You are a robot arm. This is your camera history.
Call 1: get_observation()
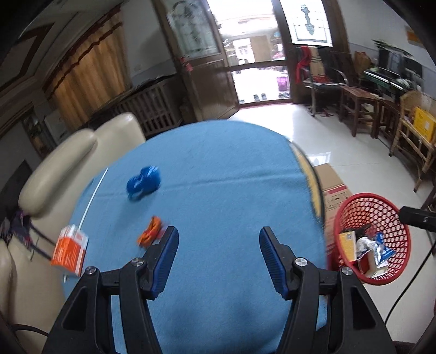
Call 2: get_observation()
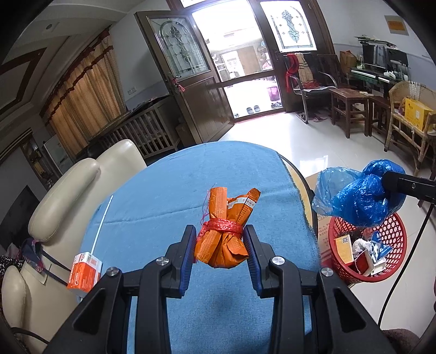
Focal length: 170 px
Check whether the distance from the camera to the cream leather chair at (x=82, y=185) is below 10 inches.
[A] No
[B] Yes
A
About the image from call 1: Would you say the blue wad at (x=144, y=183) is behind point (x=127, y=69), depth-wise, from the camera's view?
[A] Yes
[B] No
B
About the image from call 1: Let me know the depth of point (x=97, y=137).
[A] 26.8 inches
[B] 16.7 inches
A
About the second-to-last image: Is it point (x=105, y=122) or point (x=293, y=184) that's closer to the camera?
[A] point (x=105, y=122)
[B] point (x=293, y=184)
B
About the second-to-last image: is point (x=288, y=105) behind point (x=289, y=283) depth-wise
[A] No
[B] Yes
B
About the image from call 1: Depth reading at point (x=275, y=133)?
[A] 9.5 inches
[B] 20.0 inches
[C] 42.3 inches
B
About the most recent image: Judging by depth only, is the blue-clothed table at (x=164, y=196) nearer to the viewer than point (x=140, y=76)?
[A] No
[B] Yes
B
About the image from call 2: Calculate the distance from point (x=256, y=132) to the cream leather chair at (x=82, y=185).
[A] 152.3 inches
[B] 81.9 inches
B
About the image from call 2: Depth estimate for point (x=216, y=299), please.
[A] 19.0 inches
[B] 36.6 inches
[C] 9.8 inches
C
